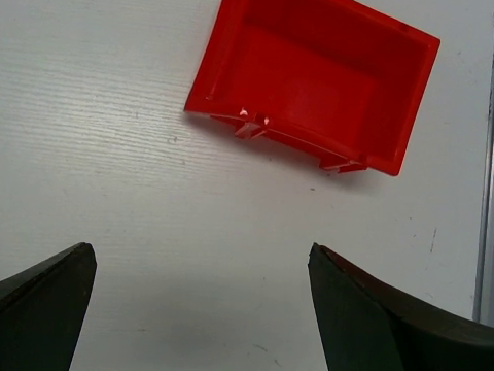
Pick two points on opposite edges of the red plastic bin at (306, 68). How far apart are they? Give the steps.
Actual size ≈ 18.1 cm
Opposite edges: (212, 33), (416, 111)
Size in pixels = √((416 − 212)² + (111 − 33)²) = 218 px
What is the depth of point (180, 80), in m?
0.371
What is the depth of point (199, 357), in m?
0.381
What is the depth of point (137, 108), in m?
0.366
